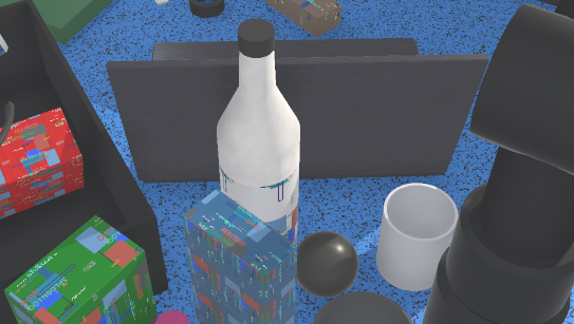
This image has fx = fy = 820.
front-most of the point at 227,170, the mug at 419,221 - the point at 227,170
camera range to the box at 242,284 - 678 millimeters
farther of the point at 230,53 and the point at 283,298 - the point at 230,53
